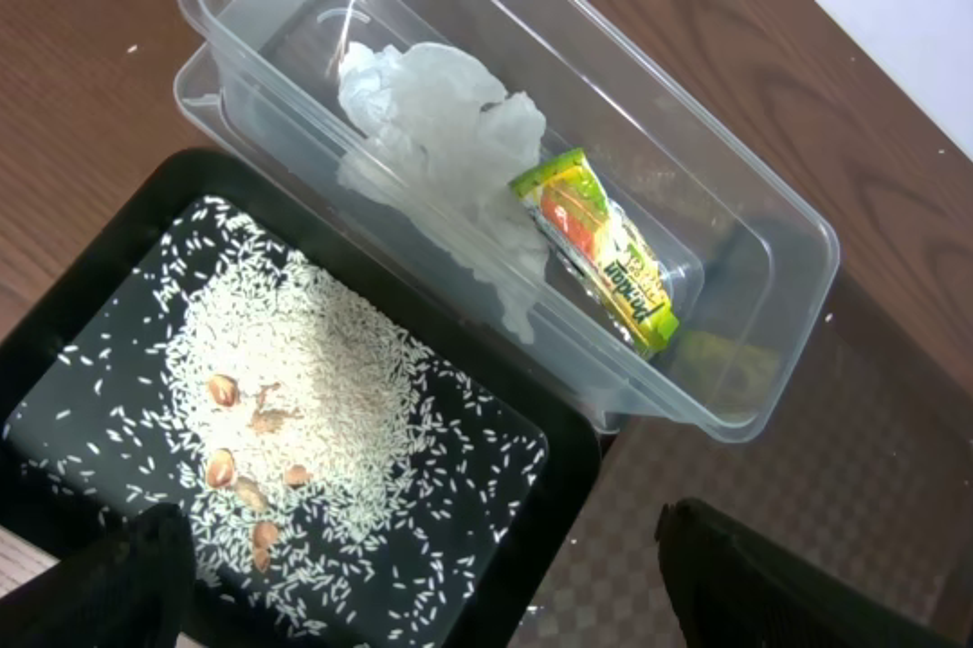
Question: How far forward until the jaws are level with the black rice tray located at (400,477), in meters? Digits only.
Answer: 0.182

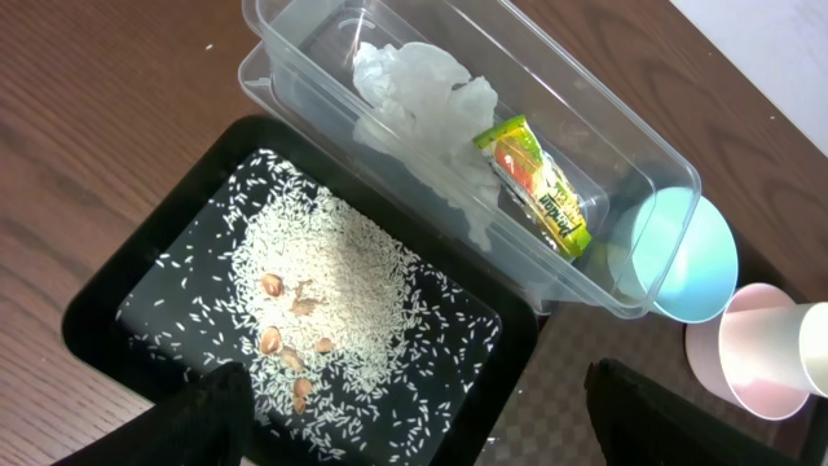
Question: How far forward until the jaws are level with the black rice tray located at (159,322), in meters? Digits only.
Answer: 0.157

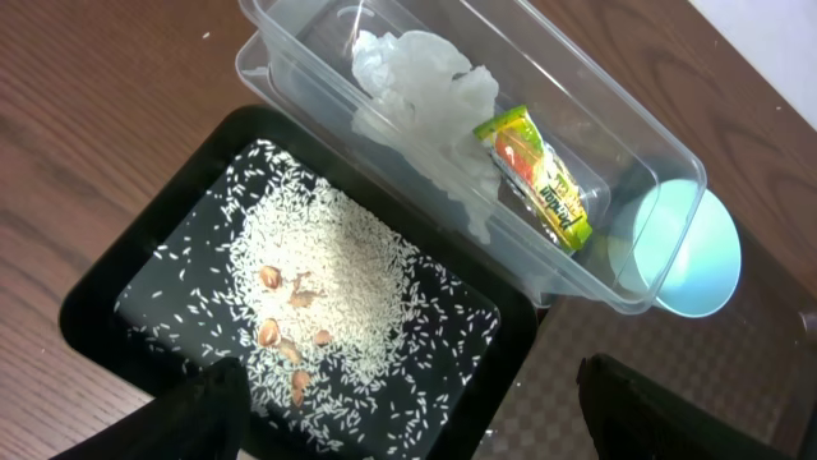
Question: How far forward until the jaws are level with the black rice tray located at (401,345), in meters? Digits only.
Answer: 0.180

